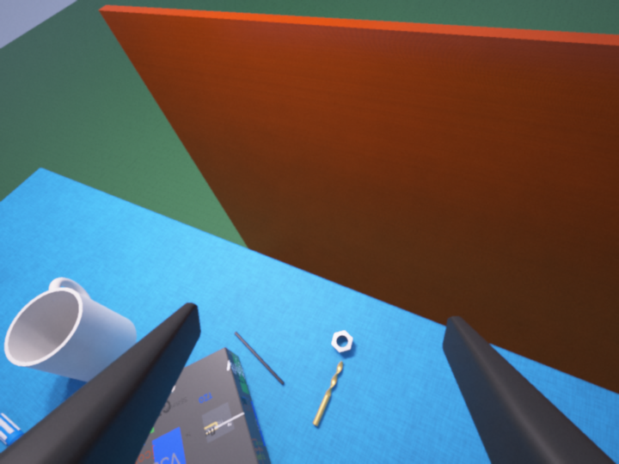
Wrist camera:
Euclidean distance the screwdriver seen at 9,430 to the mug seen at 54,326 (centimeters) = 10.8
Euclidean distance point 6,227 to the nut seen at 340,336 (centimeters) = 57.0
Euclidean distance point 419,298 to point 135,140 (centimeters) = 197.7
Euclidean distance point 527,32 to point 321,336 (centimeters) = 40.2
Euclidean distance point 566,235 to point 546,145 (centimeters) = 19.3
camera-to-mug seen at 54,326 distance (centimeters) = 35.8
nearer the camera, point 6,227 or the screwdriver seen at 9,430 = screwdriver seen at 9,430
